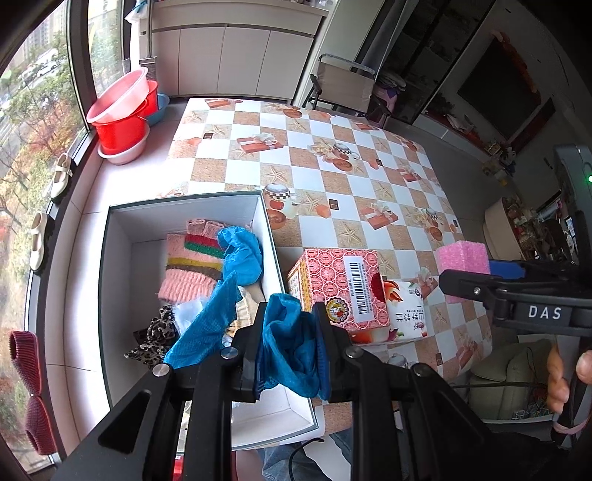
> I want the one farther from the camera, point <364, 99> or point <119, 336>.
I'd go with point <364, 99>.
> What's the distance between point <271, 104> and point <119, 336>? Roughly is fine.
~24 inches
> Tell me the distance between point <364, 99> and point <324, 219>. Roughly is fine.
I get 51 inches.
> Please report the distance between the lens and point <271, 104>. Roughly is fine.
21 inches.
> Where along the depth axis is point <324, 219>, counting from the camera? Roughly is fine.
About 16 inches.
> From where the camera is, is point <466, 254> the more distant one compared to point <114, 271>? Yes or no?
no
